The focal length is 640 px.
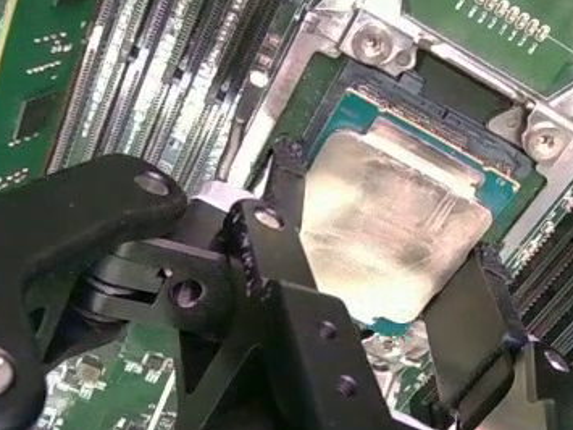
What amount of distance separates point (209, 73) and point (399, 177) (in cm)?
4.9

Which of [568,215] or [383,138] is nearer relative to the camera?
[383,138]

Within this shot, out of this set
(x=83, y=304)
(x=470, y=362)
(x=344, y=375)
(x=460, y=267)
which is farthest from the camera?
(x=460, y=267)

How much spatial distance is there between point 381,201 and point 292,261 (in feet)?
0.138

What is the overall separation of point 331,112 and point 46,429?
14.5 centimetres

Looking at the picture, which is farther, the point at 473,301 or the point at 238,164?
the point at 238,164

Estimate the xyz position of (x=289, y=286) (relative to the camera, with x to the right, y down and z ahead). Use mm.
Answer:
(1, 10, 91)

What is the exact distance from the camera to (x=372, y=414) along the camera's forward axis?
74 mm

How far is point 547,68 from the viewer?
0.470 feet

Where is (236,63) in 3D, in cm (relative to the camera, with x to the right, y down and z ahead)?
(-1.1, -3.3, 14.7)

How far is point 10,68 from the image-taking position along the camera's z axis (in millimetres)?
122

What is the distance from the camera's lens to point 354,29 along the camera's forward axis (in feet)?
0.452

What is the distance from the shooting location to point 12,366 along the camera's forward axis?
0.064 metres

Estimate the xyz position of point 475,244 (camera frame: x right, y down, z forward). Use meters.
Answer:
(0.044, 0.007, 0.146)

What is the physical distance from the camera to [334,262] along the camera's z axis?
149 millimetres

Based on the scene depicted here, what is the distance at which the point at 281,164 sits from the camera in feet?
0.444

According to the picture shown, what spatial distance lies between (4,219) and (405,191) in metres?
0.082

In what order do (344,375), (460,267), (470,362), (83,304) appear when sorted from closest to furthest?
(344,375) → (83,304) → (470,362) → (460,267)

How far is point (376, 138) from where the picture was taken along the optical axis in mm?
135

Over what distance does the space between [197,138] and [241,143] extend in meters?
0.010

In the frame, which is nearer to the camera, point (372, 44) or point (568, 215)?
point (372, 44)

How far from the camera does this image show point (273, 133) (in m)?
0.154

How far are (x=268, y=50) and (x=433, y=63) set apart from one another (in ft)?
0.120
